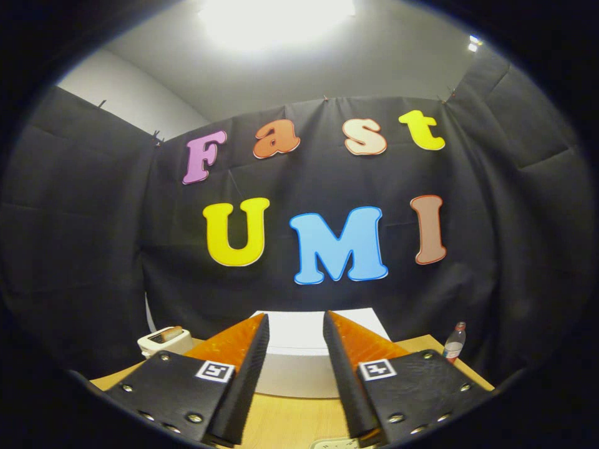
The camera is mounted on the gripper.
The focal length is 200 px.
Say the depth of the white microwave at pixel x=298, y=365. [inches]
13.3 inches
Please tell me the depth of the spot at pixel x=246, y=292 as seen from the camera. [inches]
28.7 inches
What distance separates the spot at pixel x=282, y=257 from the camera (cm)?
72.6 centimetres
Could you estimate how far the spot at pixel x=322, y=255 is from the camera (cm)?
69.8 centimetres
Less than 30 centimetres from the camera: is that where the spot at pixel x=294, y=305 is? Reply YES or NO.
NO
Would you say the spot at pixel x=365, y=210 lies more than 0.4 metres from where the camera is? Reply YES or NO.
YES
